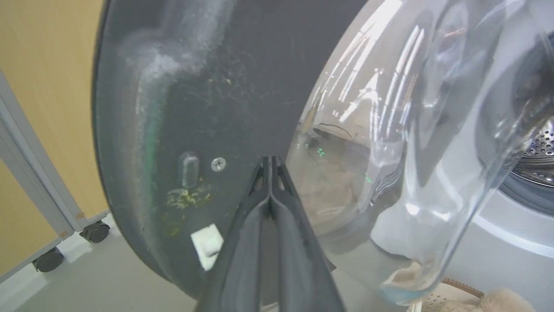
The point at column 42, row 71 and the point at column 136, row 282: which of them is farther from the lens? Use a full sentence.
In this photo, of the point at column 42, row 71 and the point at column 136, row 282, the more distant one is the point at column 136, row 282.

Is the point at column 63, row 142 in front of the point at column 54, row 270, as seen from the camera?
Yes.

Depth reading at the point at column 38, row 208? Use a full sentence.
Seen from the camera, the point at column 38, row 208 lies at a depth of 60.9 centimeters.

